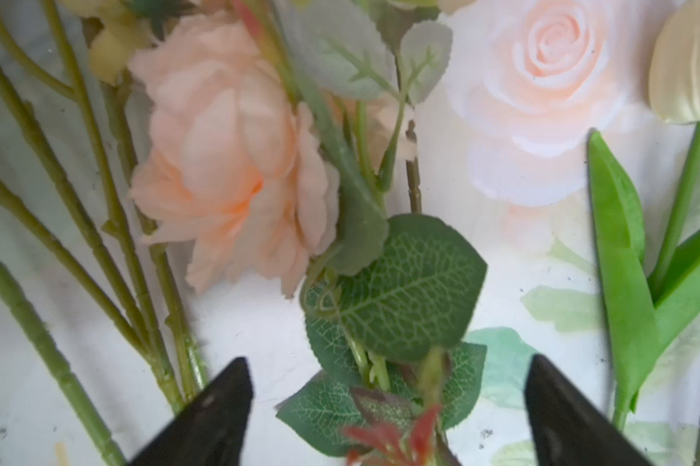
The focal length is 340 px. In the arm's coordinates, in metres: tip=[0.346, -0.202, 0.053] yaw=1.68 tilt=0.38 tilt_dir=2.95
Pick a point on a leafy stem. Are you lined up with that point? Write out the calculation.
Leafy stem: at (391, 312)
Where the gripper would land: (380, 306)
Gap right in the picture ≈ -0.002 m
Gap up in the picture ≈ 0.025 m
Picture right, in the arm's axes = (cos(yaw), sin(yaw)) = (cos(1.68), sin(1.68)) = (-0.109, 0.994)
Picture up, in the arm's axes = (-sin(yaw), cos(yaw)) = (-0.994, -0.109)
Move = gap right × picture right + gap up × picture up = -0.002 × (-0.109, 0.994) + 0.025 × (-0.994, -0.109) = (-0.025, -0.005) m
New position = tip + move = (0.346, -0.202) + (-0.025, -0.005) = (0.321, -0.207) m
Length of the move = √((-0.025)² + (-0.005)²) = 0.025 m
Lined up (within 0.02 m)? 0.025 ≥ 0.02, so no
